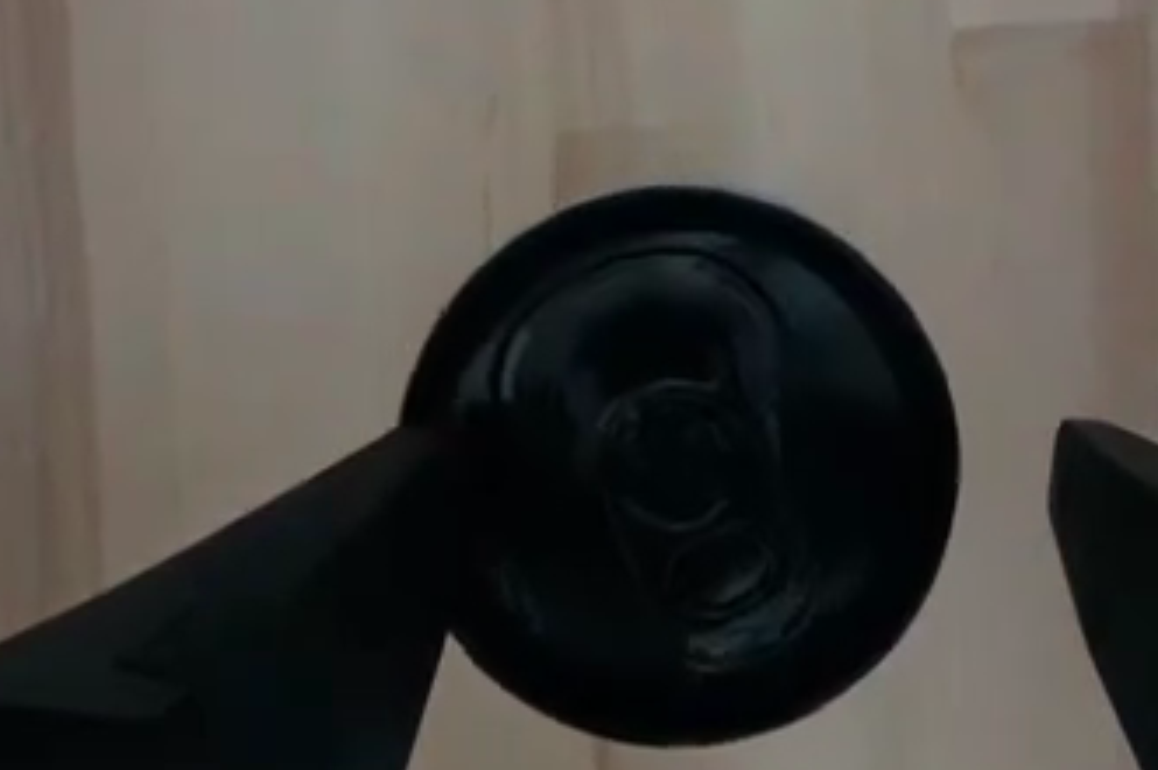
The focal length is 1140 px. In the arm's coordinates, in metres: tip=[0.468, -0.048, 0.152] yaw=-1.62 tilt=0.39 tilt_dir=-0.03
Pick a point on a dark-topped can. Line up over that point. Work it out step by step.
Dark-topped can: at (683, 467)
Where the gripper would land: (780, 482)
Gap right in the image ≈ -0.009 m
Gap up in the image ≈ 0.002 m
Image right, in the arm's axes = (cos(yaw), sin(yaw)) = (cos(-1.62), sin(-1.62)) = (-0.049, -0.999)
Image up, in the arm's axes = (-sin(yaw), cos(yaw)) = (0.999, -0.049)
Move = gap right × image right + gap up × image up = -0.009 × (-0.049, -0.999) + 0.002 × (0.999, -0.049) = (0.002, 0.009) m
Goal = tip + move = (0.468, -0.048) + (0.002, 0.009) = (0.470, -0.039) m
Distance to move = √(0.002² + 0.009²) = 0.009 m
Lined up before the move (within 0.02 m)? 0.009 < 0.02, so yes
